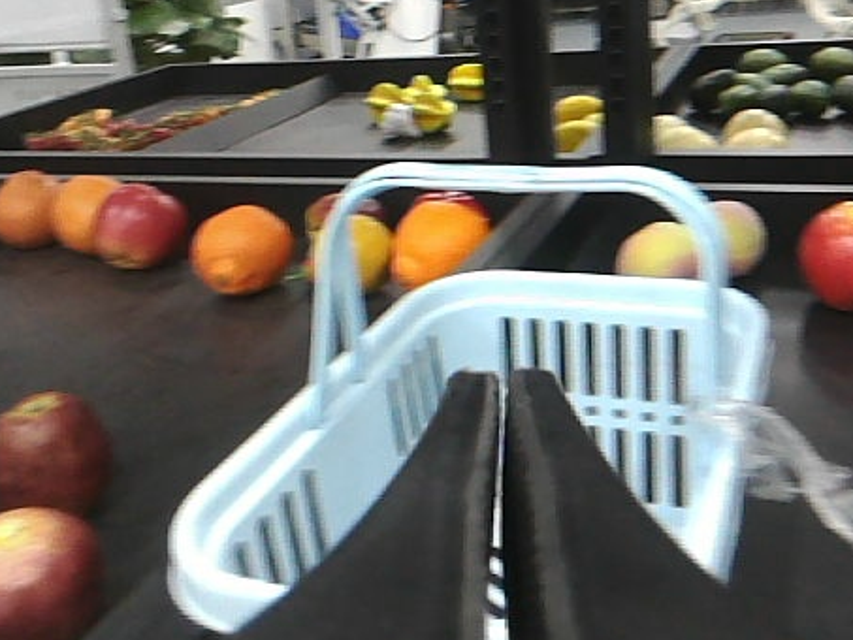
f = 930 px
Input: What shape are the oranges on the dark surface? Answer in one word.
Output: Round
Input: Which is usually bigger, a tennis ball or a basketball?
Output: A basketball is usually bigger than a tennis ball.
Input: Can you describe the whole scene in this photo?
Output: A dark gripper reaches toward a plastic basket with raised handles, set on a dark surface with apples, oranges and other fruit around it. Behind it, black display trays hold more produce, including yellow and dark green items. The setting looks like a mock grocery display in an indoor space.
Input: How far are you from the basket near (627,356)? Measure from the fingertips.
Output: approx. 0.413 m
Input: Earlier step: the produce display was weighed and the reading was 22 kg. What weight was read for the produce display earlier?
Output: 22 kg
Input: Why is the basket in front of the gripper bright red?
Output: The basket isn't red; it is light blue.
